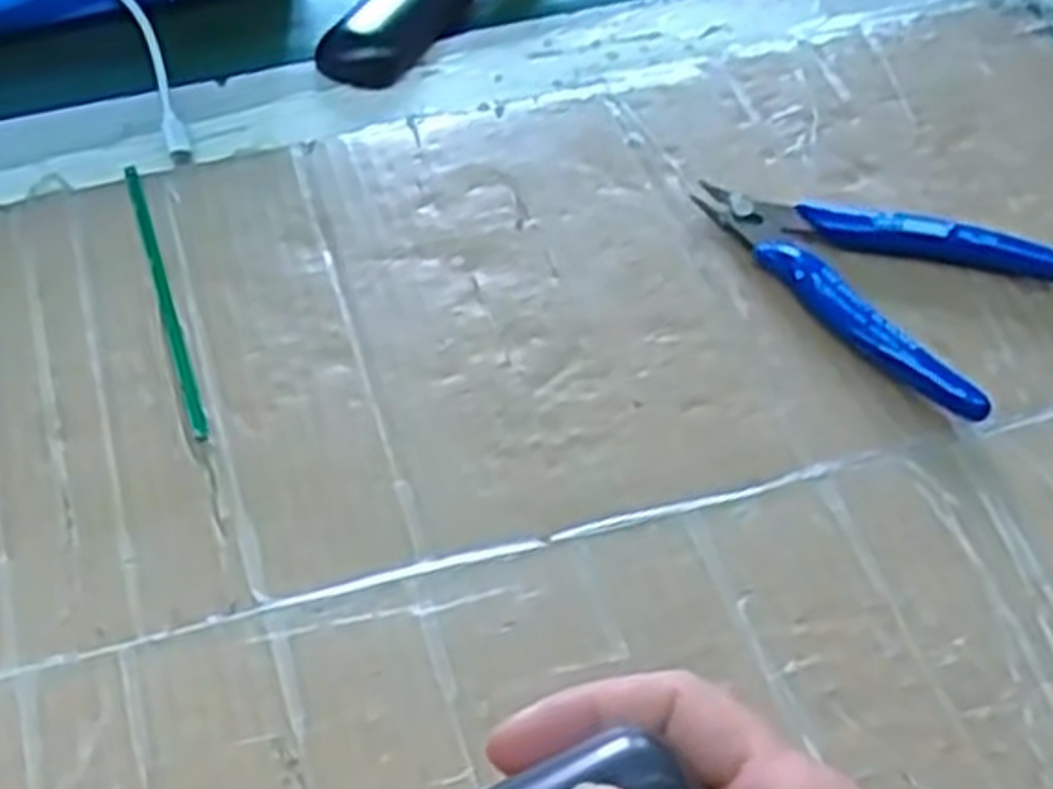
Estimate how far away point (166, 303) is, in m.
0.450
